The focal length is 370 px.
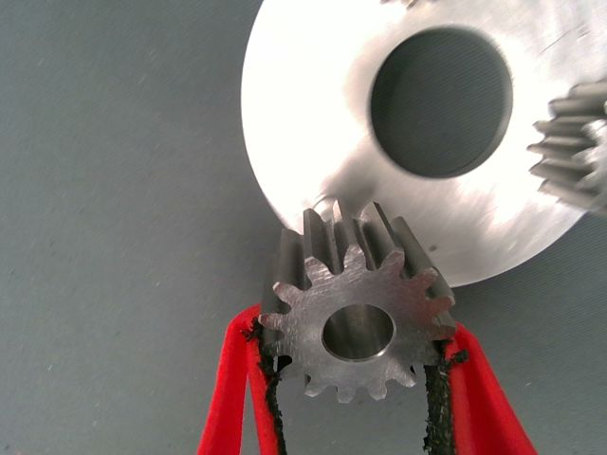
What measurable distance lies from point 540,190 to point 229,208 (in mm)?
112

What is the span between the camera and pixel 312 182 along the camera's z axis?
0.129 meters

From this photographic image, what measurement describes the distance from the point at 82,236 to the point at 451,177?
14.1 centimetres

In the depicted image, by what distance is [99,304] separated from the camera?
0.152 metres

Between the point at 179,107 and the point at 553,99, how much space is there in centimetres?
12.7

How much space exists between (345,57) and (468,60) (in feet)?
0.141

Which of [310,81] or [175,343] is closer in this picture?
[310,81]

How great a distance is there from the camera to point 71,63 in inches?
4.92

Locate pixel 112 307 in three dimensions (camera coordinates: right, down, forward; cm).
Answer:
(-8.2, 3.2, 15.2)

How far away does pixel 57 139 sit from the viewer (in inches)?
5.21

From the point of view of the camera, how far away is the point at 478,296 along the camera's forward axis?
0.495 feet

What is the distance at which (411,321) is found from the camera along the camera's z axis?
3.04 inches

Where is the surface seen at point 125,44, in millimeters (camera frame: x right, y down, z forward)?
(-62, -63, 123)

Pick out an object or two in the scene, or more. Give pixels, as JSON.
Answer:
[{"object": "carrier pin", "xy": [327, 207]}]

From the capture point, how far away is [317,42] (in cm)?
11.6

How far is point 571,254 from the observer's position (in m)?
0.145

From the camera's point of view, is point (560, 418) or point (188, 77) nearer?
point (188, 77)

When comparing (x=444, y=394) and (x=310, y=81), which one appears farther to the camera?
(x=310, y=81)
